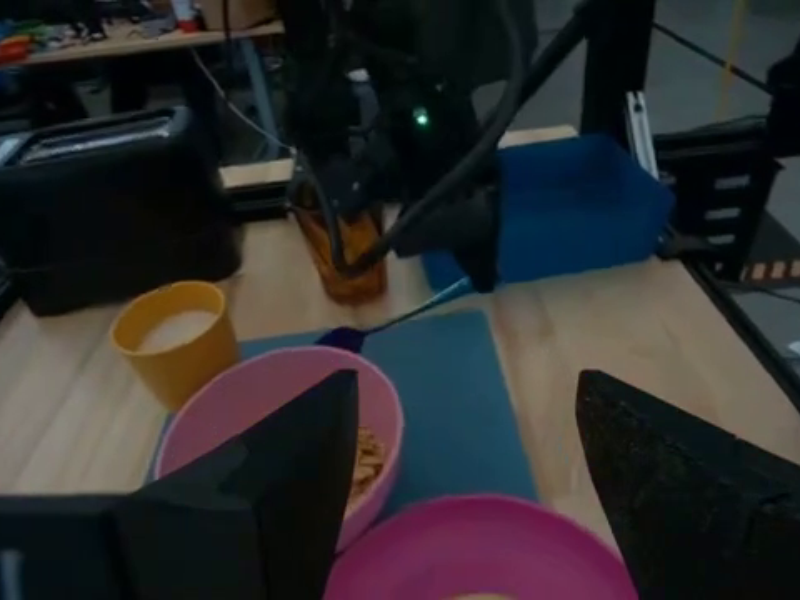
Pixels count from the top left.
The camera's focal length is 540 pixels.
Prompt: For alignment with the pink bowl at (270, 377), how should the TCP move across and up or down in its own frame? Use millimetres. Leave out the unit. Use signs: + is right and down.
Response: [-124, 126]

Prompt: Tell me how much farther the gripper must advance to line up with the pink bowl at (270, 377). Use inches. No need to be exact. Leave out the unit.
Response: 10

